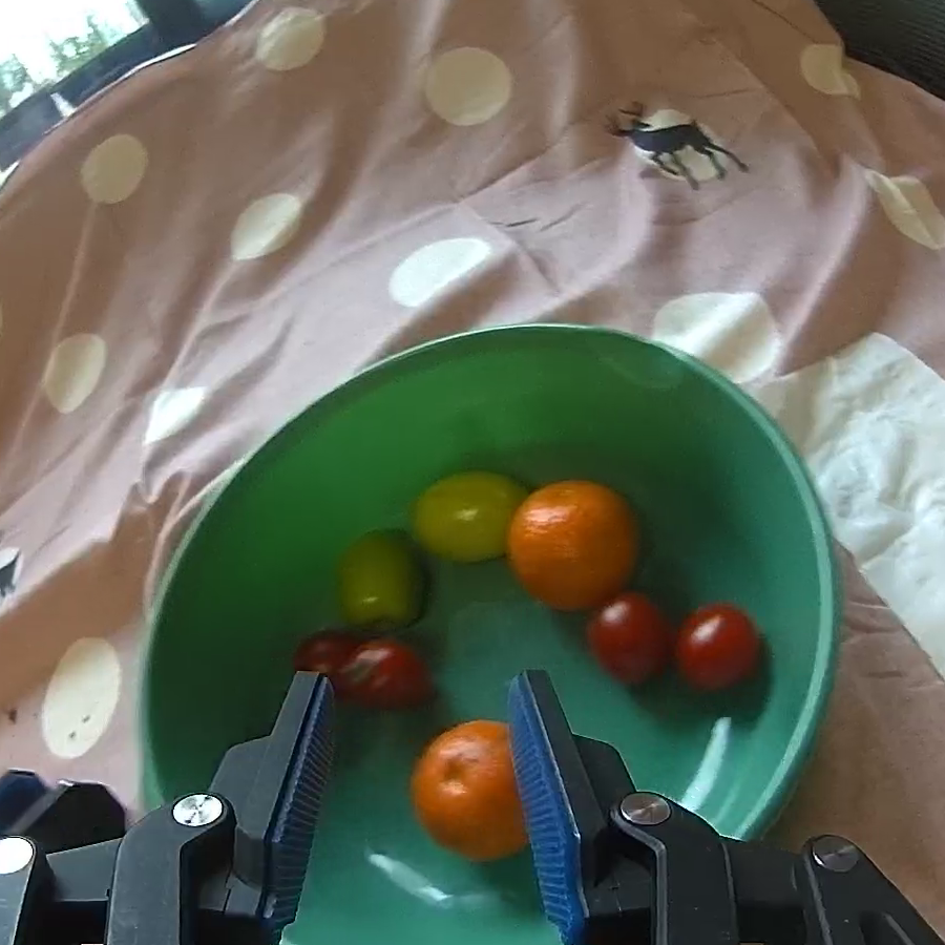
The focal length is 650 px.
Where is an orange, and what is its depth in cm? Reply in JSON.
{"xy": [572, 543], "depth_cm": 20.5}
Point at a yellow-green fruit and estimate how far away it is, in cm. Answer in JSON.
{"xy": [461, 519], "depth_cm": 24.3}
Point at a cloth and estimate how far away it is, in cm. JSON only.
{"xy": [391, 159], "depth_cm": 44.8}
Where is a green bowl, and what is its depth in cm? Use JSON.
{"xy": [537, 405], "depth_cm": 23.3}
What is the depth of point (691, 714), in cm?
18.6
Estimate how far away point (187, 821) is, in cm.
7.4
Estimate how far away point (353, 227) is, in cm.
44.4
